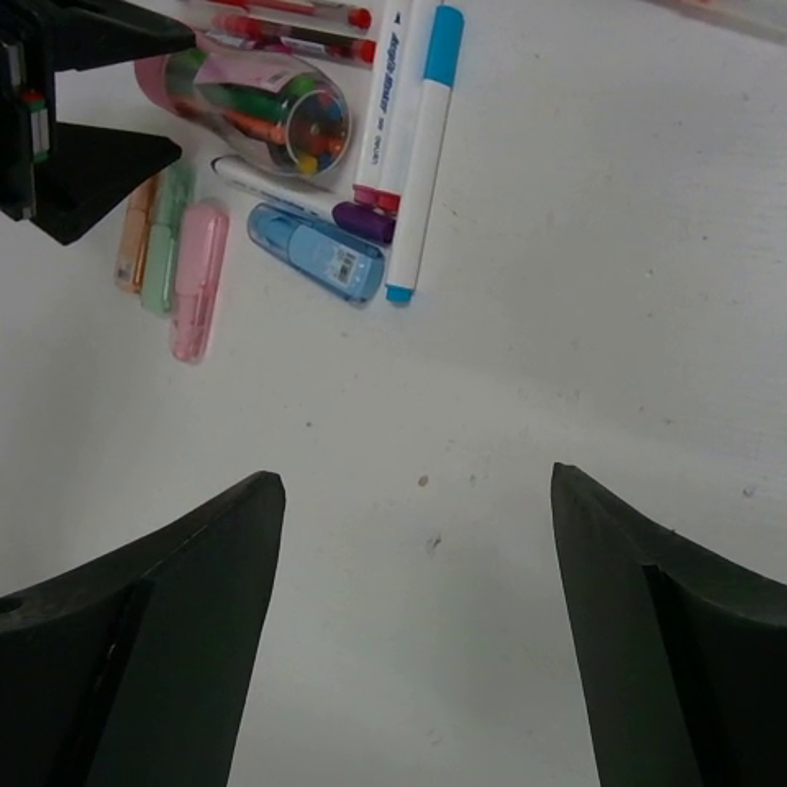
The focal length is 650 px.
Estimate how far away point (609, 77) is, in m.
0.237
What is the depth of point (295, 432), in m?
0.323
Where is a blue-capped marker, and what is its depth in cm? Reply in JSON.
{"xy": [441, 64], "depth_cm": 26.6}
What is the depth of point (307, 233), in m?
0.299
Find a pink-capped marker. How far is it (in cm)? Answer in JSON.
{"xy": [204, 225], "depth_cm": 34.1}
